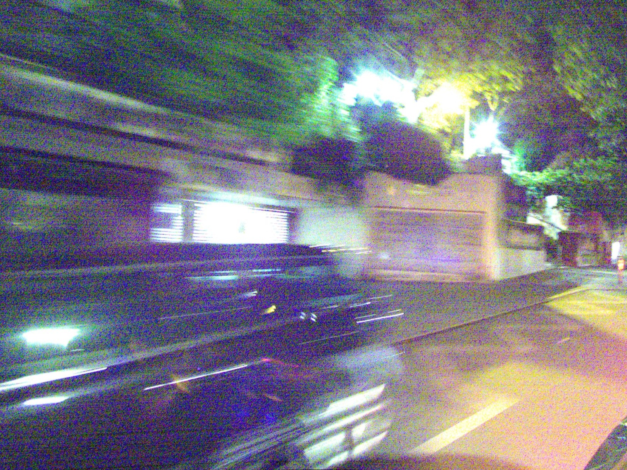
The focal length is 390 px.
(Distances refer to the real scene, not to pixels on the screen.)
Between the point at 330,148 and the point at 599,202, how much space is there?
15269mm

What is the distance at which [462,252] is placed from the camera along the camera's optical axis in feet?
39.6

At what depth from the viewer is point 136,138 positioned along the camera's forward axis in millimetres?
5256

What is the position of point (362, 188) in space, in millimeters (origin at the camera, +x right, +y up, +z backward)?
(1542, 1402, -12241)

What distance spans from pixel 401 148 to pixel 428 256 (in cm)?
341

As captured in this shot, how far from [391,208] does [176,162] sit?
6.85 metres

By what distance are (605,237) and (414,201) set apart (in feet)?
45.2

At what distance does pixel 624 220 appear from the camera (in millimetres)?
21933

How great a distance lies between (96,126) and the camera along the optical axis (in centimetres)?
493

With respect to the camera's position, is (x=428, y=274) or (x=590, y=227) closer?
(x=428, y=274)

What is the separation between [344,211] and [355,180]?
125 cm

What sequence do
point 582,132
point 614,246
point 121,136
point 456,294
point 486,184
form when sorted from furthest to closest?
point 582,132, point 614,246, point 486,184, point 456,294, point 121,136

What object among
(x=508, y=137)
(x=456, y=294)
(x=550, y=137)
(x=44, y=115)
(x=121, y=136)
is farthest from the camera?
(x=508, y=137)

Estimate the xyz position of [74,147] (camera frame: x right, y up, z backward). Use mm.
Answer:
(-4001, 1409, -6559)

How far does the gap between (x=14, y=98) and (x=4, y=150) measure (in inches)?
89.1

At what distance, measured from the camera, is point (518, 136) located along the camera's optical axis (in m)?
30.9

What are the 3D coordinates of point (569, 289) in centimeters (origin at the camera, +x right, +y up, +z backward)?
(702, -143, -1055)

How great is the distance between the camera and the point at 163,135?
5431 millimetres

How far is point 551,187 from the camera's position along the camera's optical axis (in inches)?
954

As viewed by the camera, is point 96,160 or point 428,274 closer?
point 96,160

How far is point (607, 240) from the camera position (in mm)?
19783

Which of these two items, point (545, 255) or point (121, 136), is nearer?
point (121, 136)

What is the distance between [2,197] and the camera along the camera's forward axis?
240 inches
